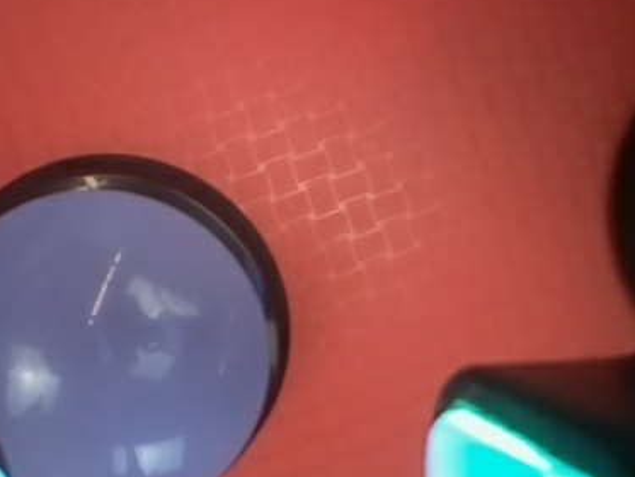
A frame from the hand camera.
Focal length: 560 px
camera depth of the spot at (x=411, y=201) (millimeters): 160
the spot at (x=421, y=377) z distance from camera (millimeters): 163
the spot at (x=503, y=120) depth from viewpoint (millimeters): 165
the spot at (x=291, y=9) range from camera (millimeters): 150
